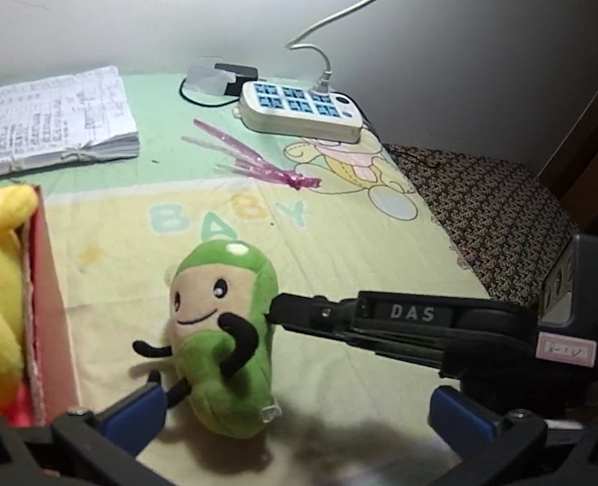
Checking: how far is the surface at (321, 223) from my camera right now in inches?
The surface at (321, 223) is at a depth of 16.7 in.
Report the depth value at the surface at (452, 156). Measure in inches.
In camera coordinates, the surface at (452, 156) has a depth of 37.6 in.
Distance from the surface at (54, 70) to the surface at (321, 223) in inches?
A string stretched from the surface at (321, 223) to the surface at (54, 70) would measure 17.6 in.
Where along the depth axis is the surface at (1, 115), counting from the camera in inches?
From the viewpoint of this photo, the surface at (1, 115) is 15.1 in away.
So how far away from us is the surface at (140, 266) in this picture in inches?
From where the picture was taken, the surface at (140, 266) is about 12.7 in away.
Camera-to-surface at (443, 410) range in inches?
The surface at (443, 410) has a depth from the camera of 4.6 in.
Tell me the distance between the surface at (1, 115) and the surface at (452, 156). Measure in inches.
The 3D distance between the surface at (1, 115) and the surface at (452, 156) comes to 36.8 in.
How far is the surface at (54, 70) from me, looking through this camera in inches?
The camera is separated from the surface at (54, 70) by 18.8 in.
